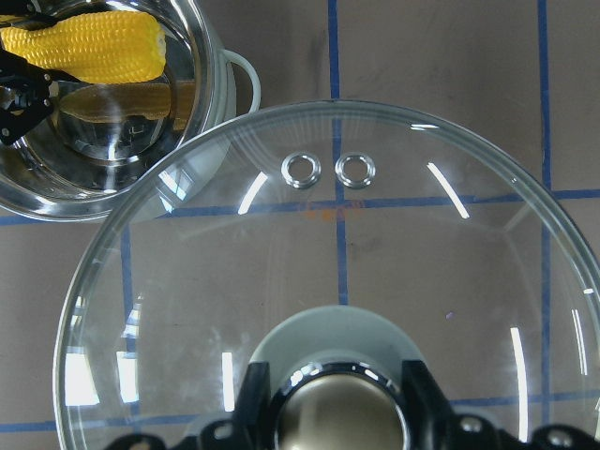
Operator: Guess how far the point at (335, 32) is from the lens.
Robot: roughly 47.3 cm
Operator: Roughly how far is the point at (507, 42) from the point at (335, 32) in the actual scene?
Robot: roughly 19.2 cm
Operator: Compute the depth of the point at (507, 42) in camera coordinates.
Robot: roughly 47.8 cm
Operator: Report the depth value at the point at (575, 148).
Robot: roughly 48.8 cm
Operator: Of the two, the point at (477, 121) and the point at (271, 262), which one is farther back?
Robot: the point at (477, 121)
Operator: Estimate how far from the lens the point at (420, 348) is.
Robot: roughly 49.1 cm
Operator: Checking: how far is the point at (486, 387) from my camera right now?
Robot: roughly 48.6 cm
